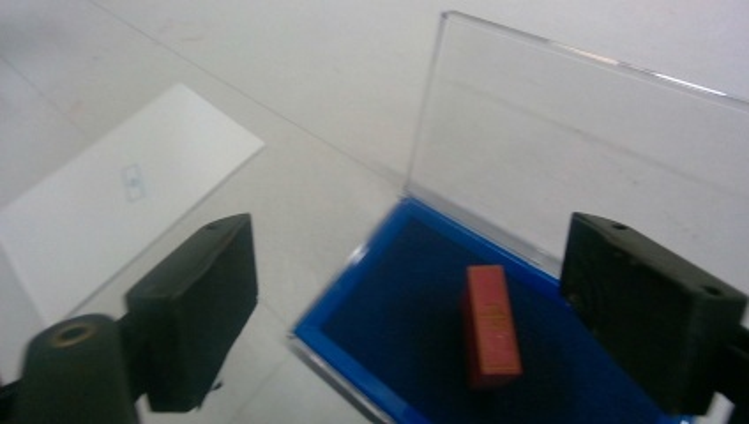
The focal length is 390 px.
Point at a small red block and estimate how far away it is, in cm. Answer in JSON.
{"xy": [490, 325], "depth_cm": 12.3}
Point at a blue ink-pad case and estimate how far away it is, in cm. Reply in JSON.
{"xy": [398, 352], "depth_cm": 15.1}
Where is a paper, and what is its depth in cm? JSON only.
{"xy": [113, 204], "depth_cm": 23.3}
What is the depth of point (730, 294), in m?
0.063
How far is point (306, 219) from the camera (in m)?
0.208
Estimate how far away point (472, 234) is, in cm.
17.1
